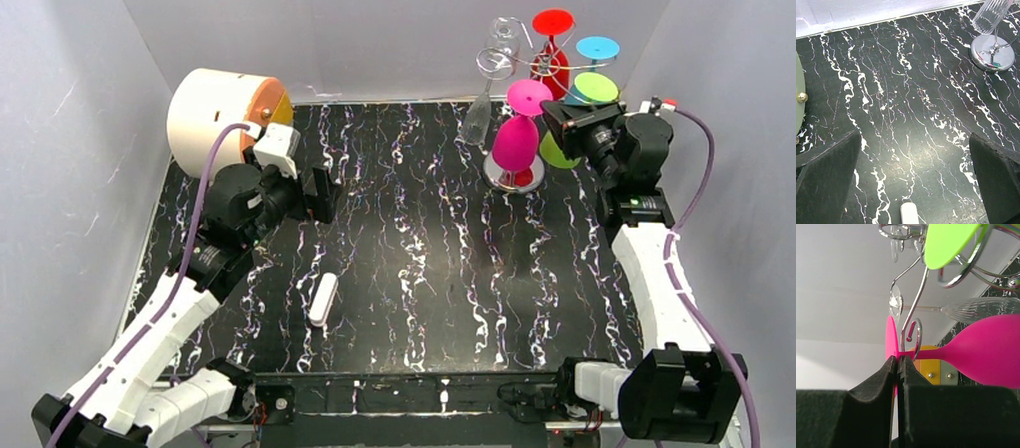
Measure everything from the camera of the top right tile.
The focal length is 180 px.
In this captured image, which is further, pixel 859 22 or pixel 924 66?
pixel 859 22

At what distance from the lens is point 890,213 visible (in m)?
0.36

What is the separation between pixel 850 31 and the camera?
55.5cm

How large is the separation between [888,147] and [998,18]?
0.37 meters

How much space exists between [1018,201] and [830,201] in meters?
0.09

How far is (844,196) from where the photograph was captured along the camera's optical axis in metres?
0.12

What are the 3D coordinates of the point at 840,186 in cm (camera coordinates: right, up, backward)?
(-4.1, -4.6, -11.3)

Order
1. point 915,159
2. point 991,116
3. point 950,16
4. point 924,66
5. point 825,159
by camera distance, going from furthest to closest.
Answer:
point 950,16, point 924,66, point 991,116, point 915,159, point 825,159

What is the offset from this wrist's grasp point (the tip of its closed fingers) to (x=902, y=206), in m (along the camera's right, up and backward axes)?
(-0.016, -0.158, -0.191)

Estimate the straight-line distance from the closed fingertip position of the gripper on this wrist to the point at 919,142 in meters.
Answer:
0.28

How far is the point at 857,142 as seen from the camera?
0.484ft

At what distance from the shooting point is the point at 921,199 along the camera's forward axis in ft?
1.23

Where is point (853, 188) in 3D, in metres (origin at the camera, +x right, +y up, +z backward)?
(-0.110, -0.155, -0.374)

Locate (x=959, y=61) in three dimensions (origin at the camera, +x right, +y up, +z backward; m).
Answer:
(0.154, 0.151, -0.544)

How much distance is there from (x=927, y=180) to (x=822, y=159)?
0.34 m

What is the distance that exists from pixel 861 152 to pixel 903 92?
18.3cm

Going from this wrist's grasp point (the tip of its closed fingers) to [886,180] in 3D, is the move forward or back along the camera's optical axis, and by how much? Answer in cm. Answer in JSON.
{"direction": "forward", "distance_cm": 23.6}

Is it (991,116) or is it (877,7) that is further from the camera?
(877,7)

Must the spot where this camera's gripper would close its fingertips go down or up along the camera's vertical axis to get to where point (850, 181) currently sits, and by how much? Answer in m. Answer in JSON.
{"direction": "down", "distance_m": 0.030}

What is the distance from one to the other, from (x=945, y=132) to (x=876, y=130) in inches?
6.56

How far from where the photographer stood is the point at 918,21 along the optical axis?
23.70 inches

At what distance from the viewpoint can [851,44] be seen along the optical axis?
1.749 ft

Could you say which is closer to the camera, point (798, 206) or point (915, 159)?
point (798, 206)

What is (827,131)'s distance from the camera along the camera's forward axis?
419 mm

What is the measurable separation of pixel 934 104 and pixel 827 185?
39.6cm

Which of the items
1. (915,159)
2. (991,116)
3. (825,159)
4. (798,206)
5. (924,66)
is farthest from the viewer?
(924,66)

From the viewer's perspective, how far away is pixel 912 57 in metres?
0.54
